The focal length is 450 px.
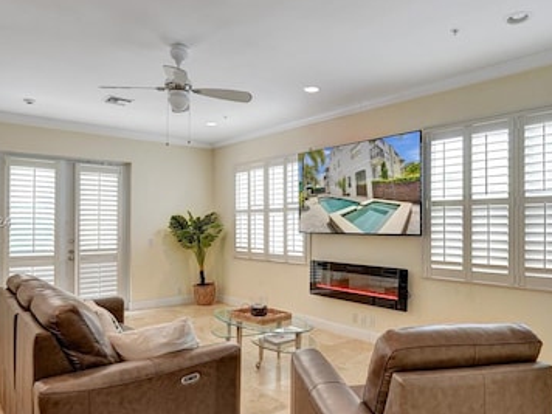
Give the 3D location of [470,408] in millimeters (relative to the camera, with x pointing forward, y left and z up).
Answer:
(1443, -661, -683)

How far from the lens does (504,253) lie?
3.81 meters

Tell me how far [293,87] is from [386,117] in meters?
1.11

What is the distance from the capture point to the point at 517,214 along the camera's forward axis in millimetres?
3716

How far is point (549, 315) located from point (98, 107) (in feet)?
17.4

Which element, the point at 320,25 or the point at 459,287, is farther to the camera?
the point at 459,287

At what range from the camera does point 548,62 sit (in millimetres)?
3585

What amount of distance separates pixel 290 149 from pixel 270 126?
0.49 m

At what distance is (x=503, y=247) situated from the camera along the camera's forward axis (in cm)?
382

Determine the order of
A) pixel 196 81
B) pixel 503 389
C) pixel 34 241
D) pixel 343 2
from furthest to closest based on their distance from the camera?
pixel 34 241 → pixel 196 81 → pixel 343 2 → pixel 503 389

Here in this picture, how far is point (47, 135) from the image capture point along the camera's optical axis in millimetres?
6327

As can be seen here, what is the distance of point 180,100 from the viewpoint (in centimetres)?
374

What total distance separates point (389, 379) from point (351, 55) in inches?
116

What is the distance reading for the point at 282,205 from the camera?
634 cm

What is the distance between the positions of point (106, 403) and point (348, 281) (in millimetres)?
3612

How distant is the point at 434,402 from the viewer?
1.43 meters

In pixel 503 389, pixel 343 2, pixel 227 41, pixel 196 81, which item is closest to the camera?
pixel 503 389

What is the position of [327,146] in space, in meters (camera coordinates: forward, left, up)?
(5.63, -0.67, 0.75)

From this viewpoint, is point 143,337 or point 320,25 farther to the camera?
point 320,25

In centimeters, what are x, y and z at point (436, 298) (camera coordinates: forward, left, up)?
(435, -162, -92)

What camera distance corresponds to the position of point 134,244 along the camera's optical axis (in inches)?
276

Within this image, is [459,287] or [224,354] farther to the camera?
[459,287]

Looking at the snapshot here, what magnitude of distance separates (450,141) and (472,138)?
0.23 m
